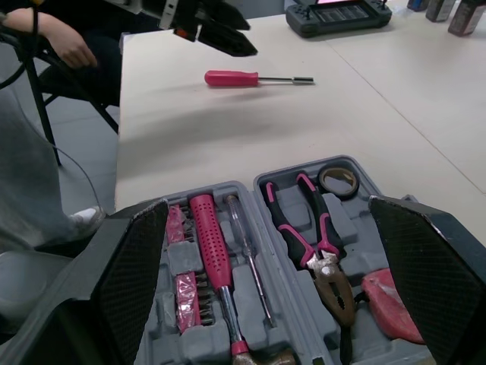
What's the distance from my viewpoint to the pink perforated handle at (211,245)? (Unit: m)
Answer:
Depth: 0.269 meters.
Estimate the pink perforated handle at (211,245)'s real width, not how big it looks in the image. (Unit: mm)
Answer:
22 millimeters or so.
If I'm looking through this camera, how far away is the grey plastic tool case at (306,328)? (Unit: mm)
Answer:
It's about 212 millimeters away.
